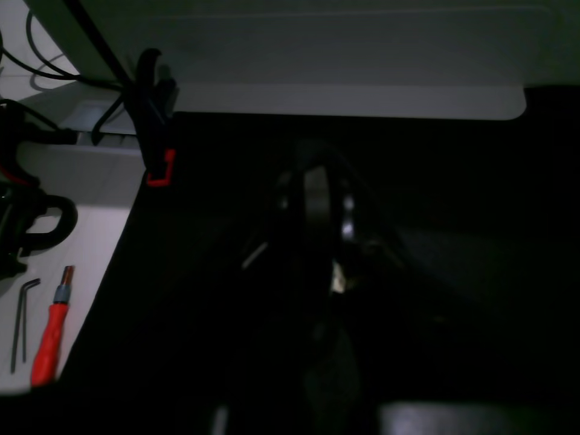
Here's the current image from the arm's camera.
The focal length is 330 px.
Prompt: Which one is more in the foreground, the surface at <468, 290> or the surface at <570, 52>?
1) the surface at <570, 52>
2) the surface at <468, 290>
Response: 2

Prompt: How long would a straight line from the red screwdriver at <50, 344> to the hex key at <19, 325> be?
1) 2 cm
2) 3 cm
3) 6 cm
4) 12 cm
Response: 3

Prompt: Which is farther out, the red screwdriver at <50, 344> or the surface at <34, 43>?
1) the red screwdriver at <50, 344>
2) the surface at <34, 43>
Response: 2

Prompt: camera to the hex key at <19, 325> distance pls
1) 56 cm
2) 36 cm
Response: 2

Prompt: distance from the surface at <570, 52> to the surface at <419, 105>?
1) 28 cm
2) 6 cm
3) 10 cm
4) 17 cm
Response: 4

Prompt: Say the depth of the surface at <419, 105>.
1) 11 cm
2) 82 cm
3) 41 cm
4) 21 cm
Response: 3

Prompt: Give the depth of the surface at <418, 21> relative to the camera.
1) 36 cm
2) 55 cm
Response: 1

